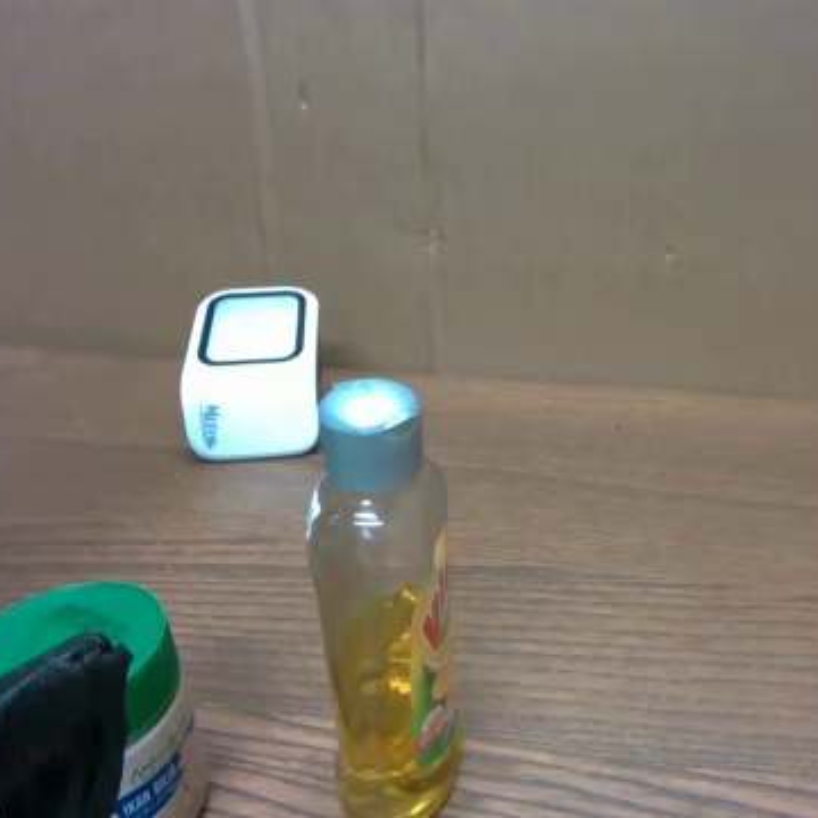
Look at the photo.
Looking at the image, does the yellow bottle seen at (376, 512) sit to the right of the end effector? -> no
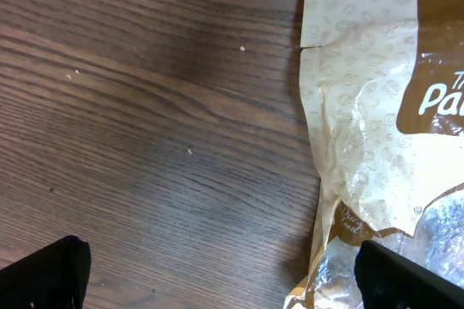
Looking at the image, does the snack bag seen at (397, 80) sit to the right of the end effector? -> yes
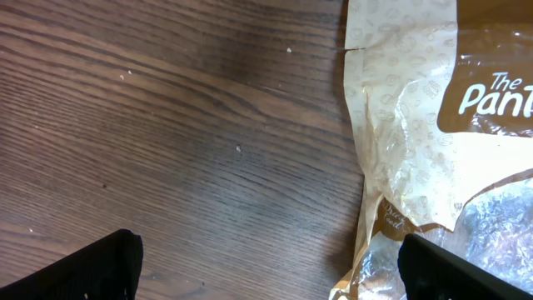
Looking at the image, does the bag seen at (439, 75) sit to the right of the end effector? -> yes
